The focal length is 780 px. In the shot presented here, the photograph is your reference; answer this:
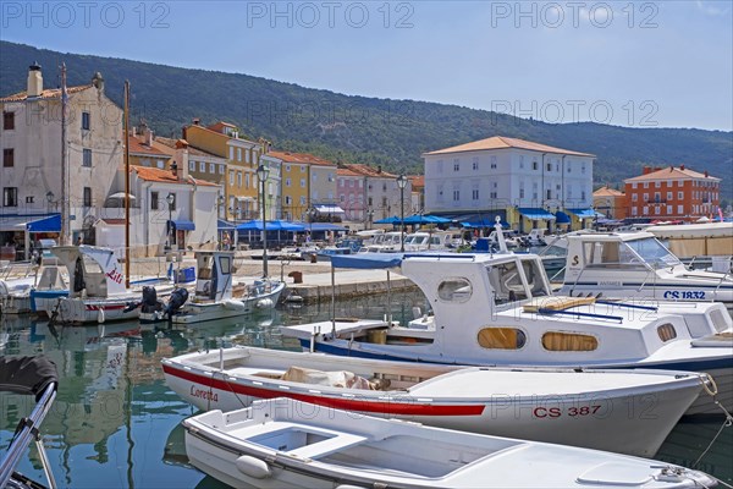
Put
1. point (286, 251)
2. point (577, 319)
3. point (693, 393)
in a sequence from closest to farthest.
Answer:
1. point (693, 393)
2. point (577, 319)
3. point (286, 251)

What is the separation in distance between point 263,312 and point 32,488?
22.3m

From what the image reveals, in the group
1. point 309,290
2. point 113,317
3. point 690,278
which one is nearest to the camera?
point 690,278

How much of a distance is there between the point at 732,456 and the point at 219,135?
61077mm

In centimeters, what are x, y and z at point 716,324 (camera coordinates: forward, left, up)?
(1411, -634, -145)

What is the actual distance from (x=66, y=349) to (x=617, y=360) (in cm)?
1553

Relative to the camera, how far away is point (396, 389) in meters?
11.7

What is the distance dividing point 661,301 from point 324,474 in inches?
414

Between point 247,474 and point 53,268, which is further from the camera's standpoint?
point 53,268

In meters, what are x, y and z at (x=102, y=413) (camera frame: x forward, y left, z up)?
(13.85, 4.70, -3.01)

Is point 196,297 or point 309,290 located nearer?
point 196,297

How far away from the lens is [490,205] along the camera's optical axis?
76375 mm

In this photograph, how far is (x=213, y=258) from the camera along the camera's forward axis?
2662 centimetres

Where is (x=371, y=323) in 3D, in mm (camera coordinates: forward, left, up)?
(14352, -101, -1451)

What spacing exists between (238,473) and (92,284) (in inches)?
772

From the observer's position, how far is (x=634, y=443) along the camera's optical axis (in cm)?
1005

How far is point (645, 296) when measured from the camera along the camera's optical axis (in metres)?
18.0

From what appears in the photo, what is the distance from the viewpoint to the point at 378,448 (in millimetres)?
8828

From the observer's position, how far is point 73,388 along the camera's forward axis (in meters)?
16.2

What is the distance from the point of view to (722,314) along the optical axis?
570 inches

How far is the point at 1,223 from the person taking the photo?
152 feet

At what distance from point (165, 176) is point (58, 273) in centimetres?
2801
